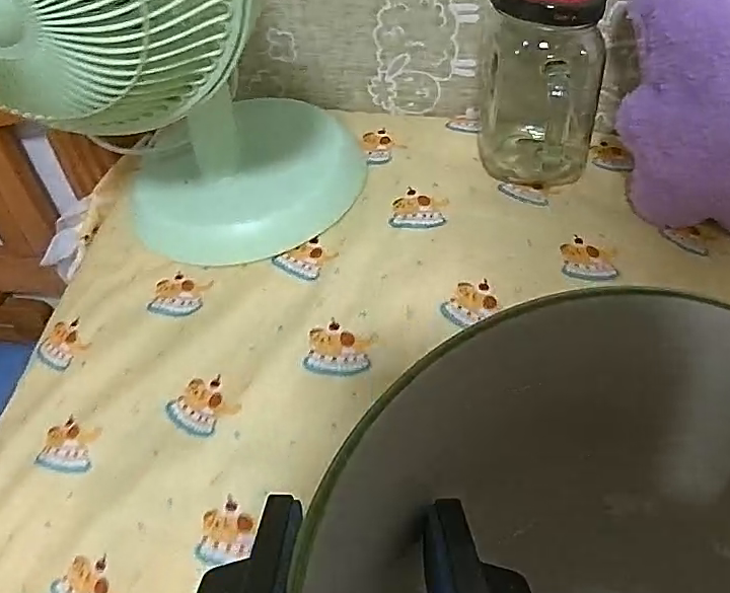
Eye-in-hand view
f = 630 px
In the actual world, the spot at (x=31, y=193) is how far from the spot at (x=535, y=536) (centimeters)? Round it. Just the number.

64

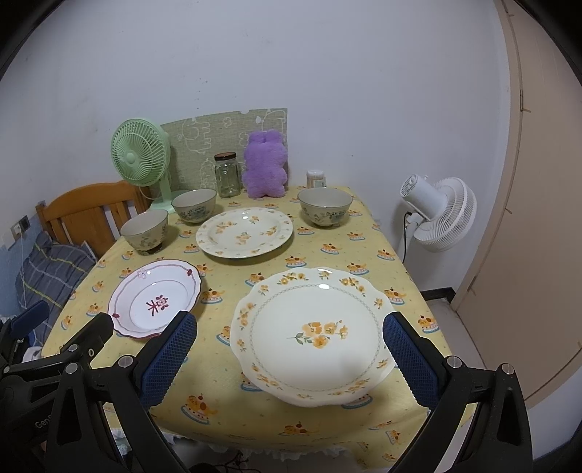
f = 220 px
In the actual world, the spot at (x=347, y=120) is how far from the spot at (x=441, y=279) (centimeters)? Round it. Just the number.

105

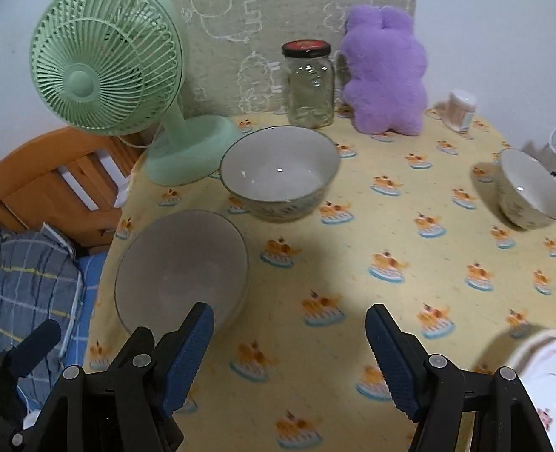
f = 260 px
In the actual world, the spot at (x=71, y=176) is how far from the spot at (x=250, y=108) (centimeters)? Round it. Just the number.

51

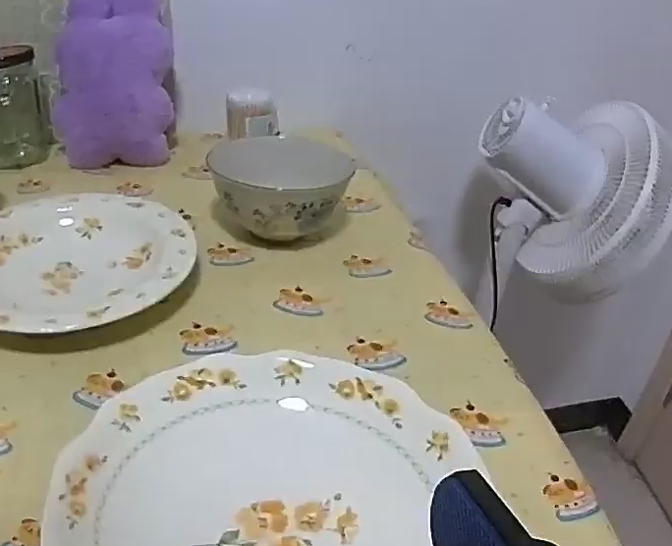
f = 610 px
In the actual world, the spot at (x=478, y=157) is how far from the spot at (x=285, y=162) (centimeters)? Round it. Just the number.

45

